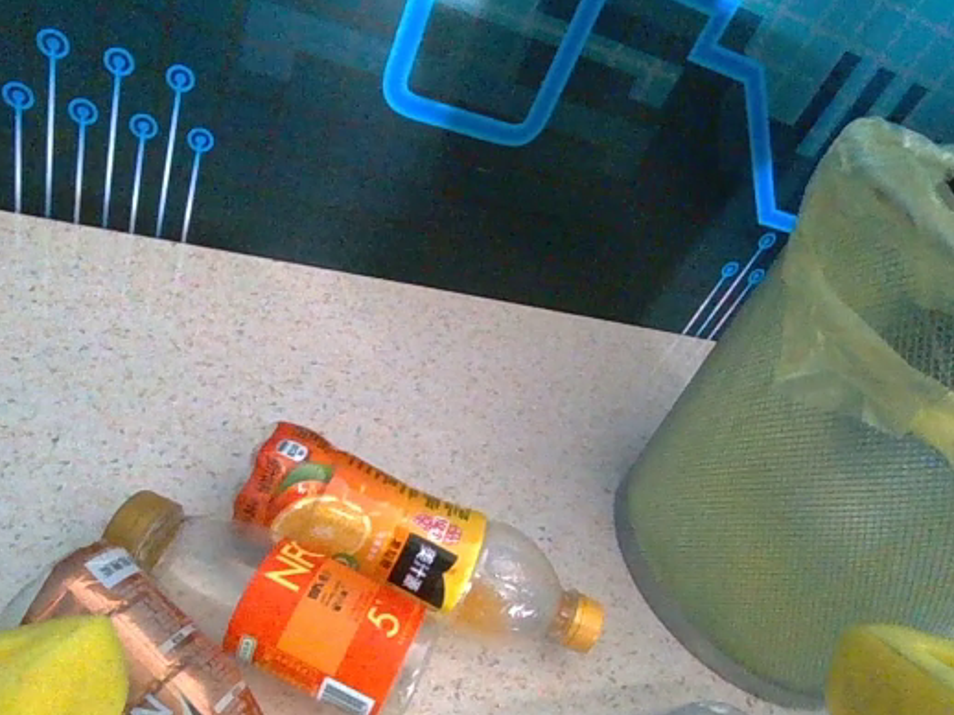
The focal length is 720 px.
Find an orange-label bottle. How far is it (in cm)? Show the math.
Location: (326, 500)
Endpoints: (255, 466), (476, 565)
Span in pixels = √((476 − 255)² + (565 − 466)²) = 242 px
True span ≈ 12.1 cm
Distance = focal length × true span ÷ span in pixels = 720 × 12.1 ÷ 242 = 36.0 cm
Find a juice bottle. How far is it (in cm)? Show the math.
Location: (474, 568)
Endpoints: (255, 466), (601, 627)
Span in pixels = √((601 − 255)² + (627 − 466)²) = 382 px
True span ≈ 20.1 cm
Distance = focal length × true span ÷ span in pixels = 720 × 20.1 ÷ 382 = 37.9 cm
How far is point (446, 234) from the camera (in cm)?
60.2
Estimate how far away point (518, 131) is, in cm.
55.2
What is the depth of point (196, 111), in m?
0.483
